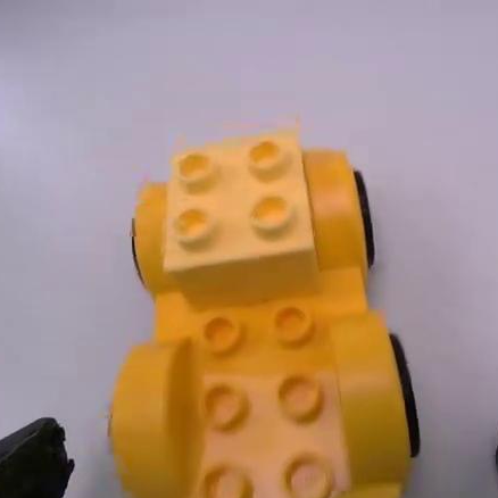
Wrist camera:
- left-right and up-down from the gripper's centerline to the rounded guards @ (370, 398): 15mm to the right; 21mm up
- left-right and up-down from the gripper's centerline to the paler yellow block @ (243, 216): 8mm to the left; 44mm up
